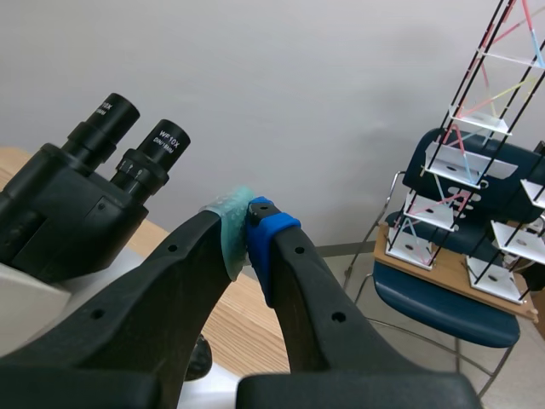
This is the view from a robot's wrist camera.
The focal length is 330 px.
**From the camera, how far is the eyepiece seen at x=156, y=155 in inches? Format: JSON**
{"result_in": 9}

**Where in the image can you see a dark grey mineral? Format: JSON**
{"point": null}

